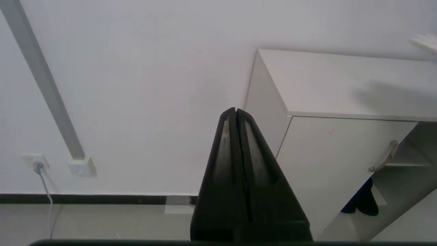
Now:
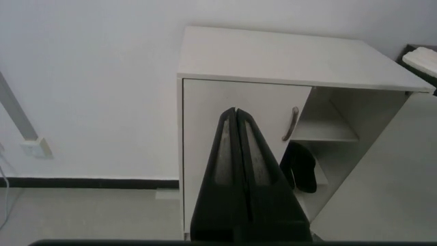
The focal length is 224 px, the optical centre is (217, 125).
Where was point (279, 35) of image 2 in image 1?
[353, 57]
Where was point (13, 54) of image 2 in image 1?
[76, 78]
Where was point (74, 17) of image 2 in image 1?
[143, 41]
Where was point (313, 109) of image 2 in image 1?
hidden
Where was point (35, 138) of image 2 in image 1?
[83, 157]
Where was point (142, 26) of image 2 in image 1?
[210, 49]
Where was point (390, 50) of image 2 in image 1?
out of view
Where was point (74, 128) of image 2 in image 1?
[123, 147]
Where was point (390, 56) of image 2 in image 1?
out of view
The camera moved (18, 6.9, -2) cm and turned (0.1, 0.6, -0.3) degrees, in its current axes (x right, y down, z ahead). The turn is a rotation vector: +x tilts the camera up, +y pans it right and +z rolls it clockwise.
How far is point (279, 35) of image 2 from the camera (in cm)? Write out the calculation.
Same point in image 1: (353, 57)
Lens distortion: small
With the camera's turn undone = (353, 57) rotated by (-0.1, -0.6, 0.3) degrees = (350, 59)
Shift in x = 350 - 279 = 71 px
Pixels from centre = 350 - 217 = 133 px
Depth = (focal length * move right - pixels from centre * move ahead) / shift = (224 * 18 - 133 * (-2)) / 71 = (4032 - (-266)) / 71 = 4298 / 71 = 60.5 cm
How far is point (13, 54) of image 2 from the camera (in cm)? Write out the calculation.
Same point in image 1: (76, 78)
Lens distortion: small
With the camera's turn undone = (76, 78) rotated by (-0.1, -0.6, 0.3) degrees = (73, 77)
Shift in x = 73 - 13 = 60 px
Pixels from centre = 73 - 217 = -144 px
Depth = (focal length * move right - pixels from centre * move ahead) / shift = (224 * 18 - (-144) * (-2)) / 60 = (4032 - 288) / 60 = 3744 / 60 = 62.4 cm
